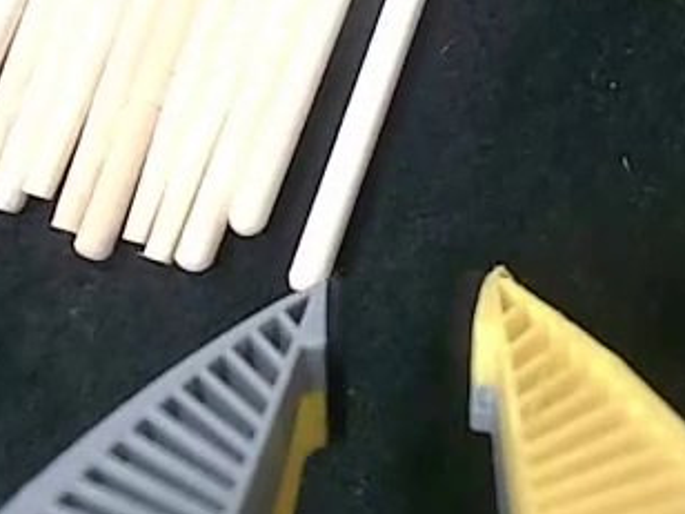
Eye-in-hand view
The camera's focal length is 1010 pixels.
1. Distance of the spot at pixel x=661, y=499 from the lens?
4 in.
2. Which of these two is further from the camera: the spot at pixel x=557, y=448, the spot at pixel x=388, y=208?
The spot at pixel x=388, y=208.
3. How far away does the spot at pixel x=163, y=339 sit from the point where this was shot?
6 in.
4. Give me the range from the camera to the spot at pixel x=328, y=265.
6 in.
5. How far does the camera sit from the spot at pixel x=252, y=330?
5 in.
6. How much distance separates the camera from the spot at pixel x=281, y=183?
6 in.
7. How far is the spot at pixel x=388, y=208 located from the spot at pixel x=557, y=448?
2 in.
